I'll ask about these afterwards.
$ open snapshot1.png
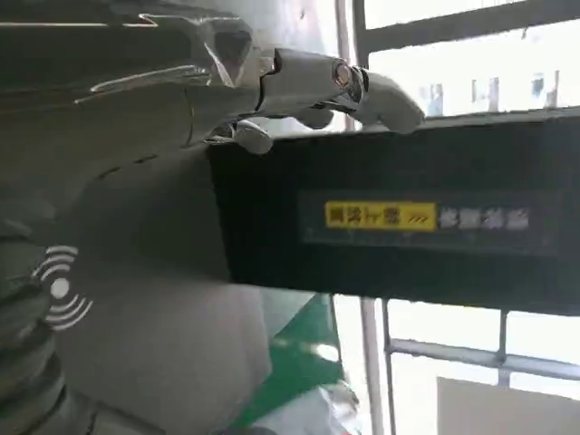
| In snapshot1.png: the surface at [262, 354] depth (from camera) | 19.6in |
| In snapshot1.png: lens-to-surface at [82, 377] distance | 11.0in |
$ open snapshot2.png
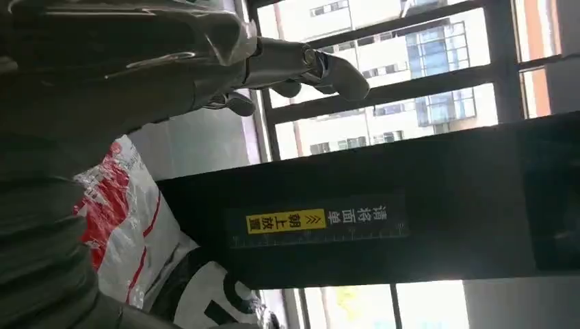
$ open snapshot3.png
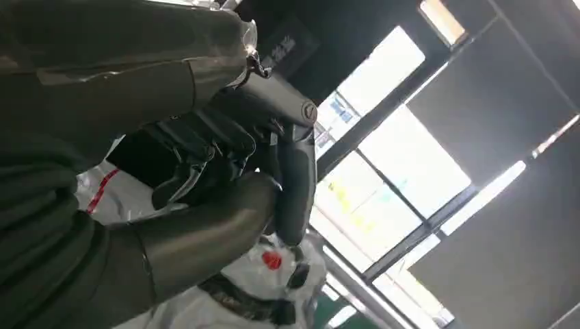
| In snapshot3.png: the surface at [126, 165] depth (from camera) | 14.9in |
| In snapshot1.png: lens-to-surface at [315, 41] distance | 26.6in |
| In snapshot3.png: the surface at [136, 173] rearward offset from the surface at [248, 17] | 2.0in |
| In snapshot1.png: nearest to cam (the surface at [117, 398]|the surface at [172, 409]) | the surface at [117, 398] |
